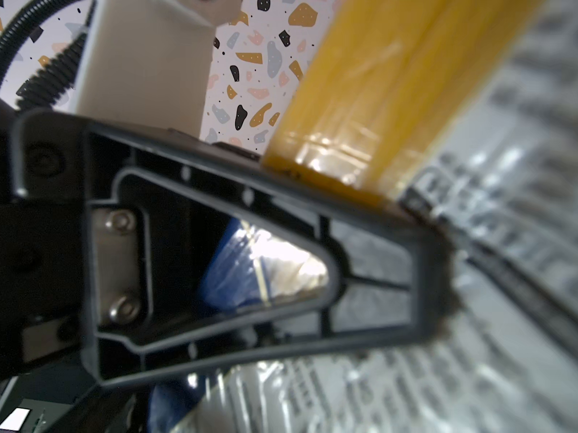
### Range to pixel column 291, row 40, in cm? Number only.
52.3

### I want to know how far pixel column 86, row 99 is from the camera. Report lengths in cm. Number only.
7.1

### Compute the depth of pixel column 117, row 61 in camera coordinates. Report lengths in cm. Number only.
7.3

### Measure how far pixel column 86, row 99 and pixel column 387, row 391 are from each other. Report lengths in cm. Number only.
10.6

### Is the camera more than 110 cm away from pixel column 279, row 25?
No.

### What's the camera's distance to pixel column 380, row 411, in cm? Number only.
4.4

